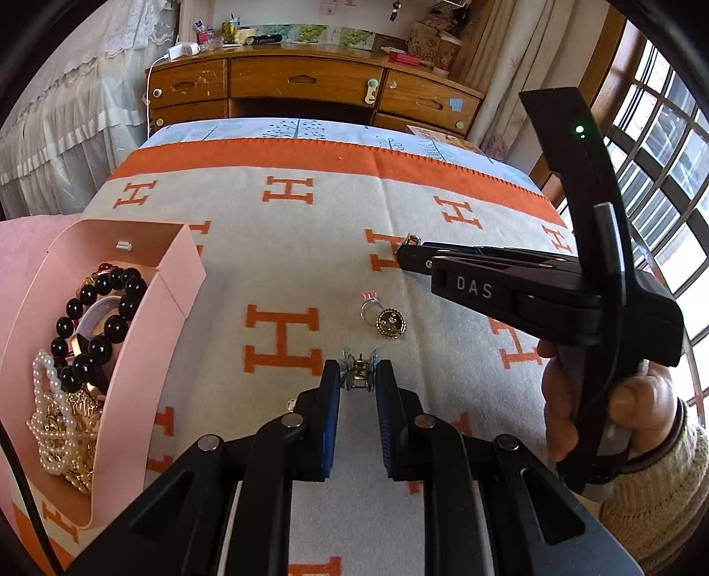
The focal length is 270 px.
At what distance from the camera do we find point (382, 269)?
0.651 ft

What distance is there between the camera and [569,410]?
9.8 centimetres

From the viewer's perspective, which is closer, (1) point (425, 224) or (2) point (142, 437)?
(2) point (142, 437)

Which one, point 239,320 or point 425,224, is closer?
point 239,320

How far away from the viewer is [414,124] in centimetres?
75.9

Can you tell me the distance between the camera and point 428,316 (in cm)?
18.4

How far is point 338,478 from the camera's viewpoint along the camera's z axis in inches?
4.69

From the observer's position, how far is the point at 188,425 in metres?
0.118

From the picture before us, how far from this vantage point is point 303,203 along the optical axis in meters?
0.225

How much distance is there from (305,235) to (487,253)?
13.3cm

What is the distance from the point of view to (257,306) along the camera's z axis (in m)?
0.165

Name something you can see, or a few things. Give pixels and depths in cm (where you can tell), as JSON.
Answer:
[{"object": "blue flower hair clip", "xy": [356, 371], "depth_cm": 12.9}, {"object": "round gold charm", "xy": [391, 323], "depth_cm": 17.1}, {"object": "pink open box", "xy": [145, 354], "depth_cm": 10.6}, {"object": "black bead bracelet", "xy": [92, 319]}, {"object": "pink stone", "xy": [370, 305], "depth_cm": 17.9}]

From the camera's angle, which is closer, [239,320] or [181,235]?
[181,235]

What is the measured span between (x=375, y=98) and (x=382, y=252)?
2.532ft

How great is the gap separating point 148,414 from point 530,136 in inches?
41.68

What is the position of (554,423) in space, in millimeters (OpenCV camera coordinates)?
(109, 66, 107)

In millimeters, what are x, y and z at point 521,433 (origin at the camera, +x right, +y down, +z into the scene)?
(115, 91, 145)

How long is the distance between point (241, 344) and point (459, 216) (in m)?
0.236
